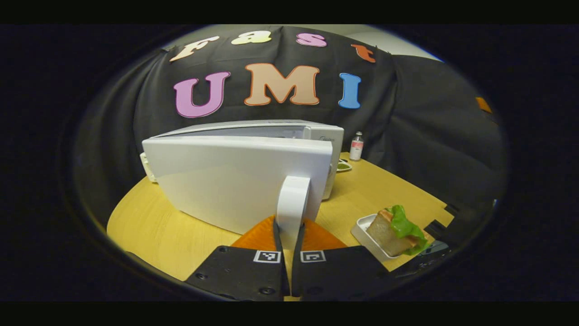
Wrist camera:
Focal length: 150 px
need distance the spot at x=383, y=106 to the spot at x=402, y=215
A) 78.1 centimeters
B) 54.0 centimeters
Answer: A) 78.1 centimeters
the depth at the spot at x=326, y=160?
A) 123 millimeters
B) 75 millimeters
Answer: A) 123 millimeters
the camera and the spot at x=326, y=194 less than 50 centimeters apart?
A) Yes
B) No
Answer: A) Yes
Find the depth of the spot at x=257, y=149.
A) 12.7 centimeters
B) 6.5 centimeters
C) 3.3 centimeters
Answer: A) 12.7 centimeters
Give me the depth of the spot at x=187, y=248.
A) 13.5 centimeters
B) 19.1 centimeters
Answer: B) 19.1 centimeters
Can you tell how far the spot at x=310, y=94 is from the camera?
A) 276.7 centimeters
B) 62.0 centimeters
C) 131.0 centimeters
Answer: B) 62.0 centimeters
